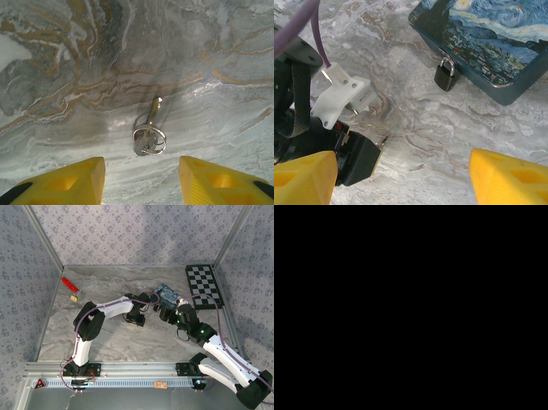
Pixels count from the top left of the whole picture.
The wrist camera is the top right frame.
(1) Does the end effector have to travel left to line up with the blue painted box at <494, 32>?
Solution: No.
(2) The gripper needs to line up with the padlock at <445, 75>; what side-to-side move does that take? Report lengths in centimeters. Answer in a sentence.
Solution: Measured sideways from the fingers, the position of the padlock at <445, 75> is 6.2 cm to the right.
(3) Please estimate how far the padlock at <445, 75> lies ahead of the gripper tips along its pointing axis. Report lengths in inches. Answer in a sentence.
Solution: Moving straight along its axis, the tool tip reaches the level of the padlock at <445, 75> after 7.3 in.
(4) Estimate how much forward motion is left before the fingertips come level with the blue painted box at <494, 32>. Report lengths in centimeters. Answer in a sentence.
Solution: Moving straight along its axis, the tool tip reaches the level of the blue painted box at <494, 32> after 14.3 cm.
